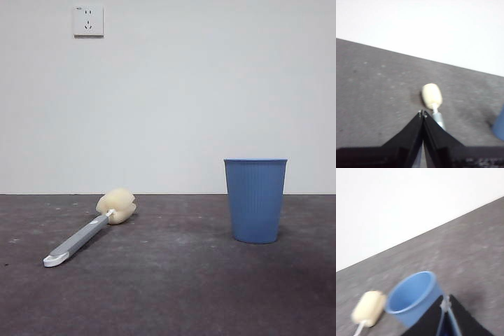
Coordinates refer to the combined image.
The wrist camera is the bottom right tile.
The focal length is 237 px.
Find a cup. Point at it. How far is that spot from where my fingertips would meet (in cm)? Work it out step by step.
Where the fingertips would meet: pixel (446, 300), depth ≈ 13.4 cm
Cup: pixel (412, 297), depth ≈ 38.4 cm
Forward = object depth - fingertip depth = 38.4 - 13.4 = 25.0 cm
Right of the fingertips ≈ -5.4 cm
Down from the fingertips ≈ 4.3 cm
Straight-line distance = √(forward² + right² + down²) = √(25.0² + (-5.4)² + 4.3²) = 25.9 cm
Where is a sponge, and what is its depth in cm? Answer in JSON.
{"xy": [369, 307], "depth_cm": 52.5}
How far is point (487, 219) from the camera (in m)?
0.673
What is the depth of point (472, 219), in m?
0.726
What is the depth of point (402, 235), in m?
0.879
